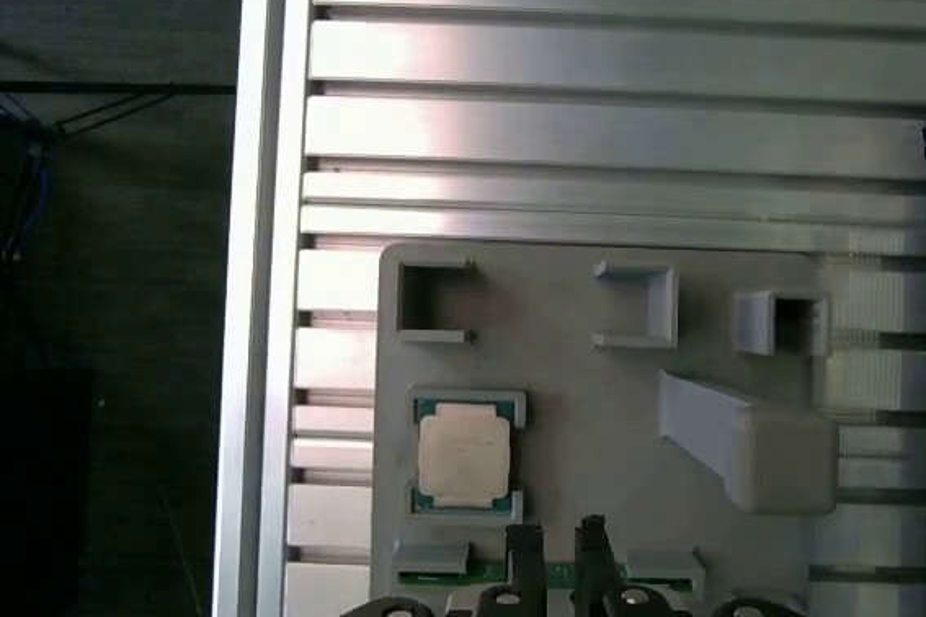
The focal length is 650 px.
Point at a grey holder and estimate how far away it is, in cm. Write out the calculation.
Position in the image: (774, 454)
Opposite edges: (732, 500), (757, 401)
Apparent size = sqrt((757 - 732)^2 + (500 - 401)^2) = 102 px
Physical size: about 3.0 cm
Distance = focal length * physical size / apparent size = 650 * 3.0 / 102 = 19.1 cm
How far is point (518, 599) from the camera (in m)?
0.108
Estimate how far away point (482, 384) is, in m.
0.322
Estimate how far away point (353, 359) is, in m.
0.330
